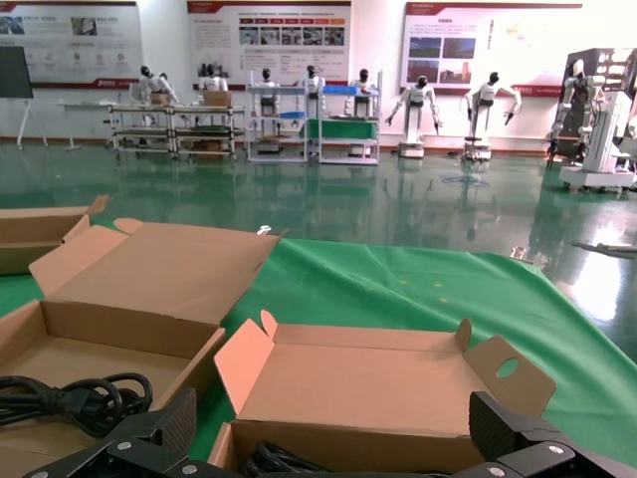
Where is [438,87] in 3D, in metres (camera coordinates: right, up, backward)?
(1.752, 2.278, -5.760)

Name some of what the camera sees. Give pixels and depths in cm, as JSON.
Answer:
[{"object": "box lid", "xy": [378, 382], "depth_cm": 40.6}]

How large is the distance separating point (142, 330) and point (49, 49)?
25.171ft

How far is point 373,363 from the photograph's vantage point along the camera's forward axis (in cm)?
44.5

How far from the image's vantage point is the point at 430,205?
403.4cm

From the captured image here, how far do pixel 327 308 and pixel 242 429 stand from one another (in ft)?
0.943

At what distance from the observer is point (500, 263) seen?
77.7 cm

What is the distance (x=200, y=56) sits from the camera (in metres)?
6.093

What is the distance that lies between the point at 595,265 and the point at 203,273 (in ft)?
9.887

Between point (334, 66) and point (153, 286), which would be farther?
point (334, 66)

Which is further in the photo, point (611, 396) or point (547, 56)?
point (547, 56)

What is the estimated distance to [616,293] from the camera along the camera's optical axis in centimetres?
229.6

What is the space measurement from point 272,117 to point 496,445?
6.068 meters

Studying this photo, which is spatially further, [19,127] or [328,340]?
[19,127]

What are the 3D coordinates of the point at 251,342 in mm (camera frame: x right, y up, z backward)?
(-77, -113, -433)

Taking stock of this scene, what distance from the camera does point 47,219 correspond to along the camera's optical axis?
2.601 ft

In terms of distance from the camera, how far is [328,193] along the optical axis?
437.8 cm

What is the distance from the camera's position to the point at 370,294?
24.79 inches
